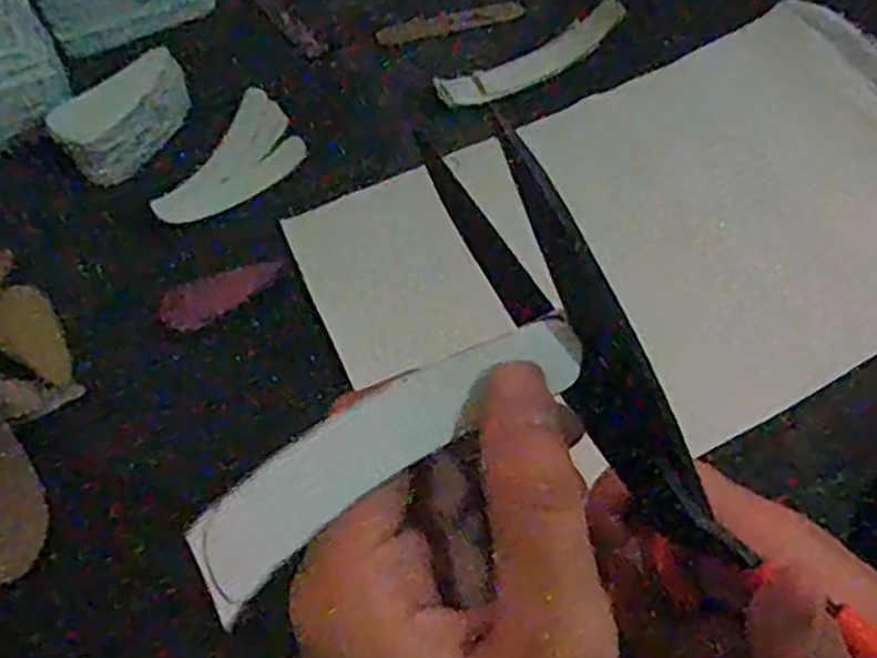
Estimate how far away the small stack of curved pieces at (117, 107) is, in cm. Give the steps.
Endpoints: (63, 149), (185, 74)
Actual size ≈ 7.2 cm
Size in the image = √((185 - 63)² + (149 - 74)²) = 143 px
Focal length ≈ 830 px
Distance = focal length × actual size / size in the image = 830 × 7.2 / 143 = 41.8 cm
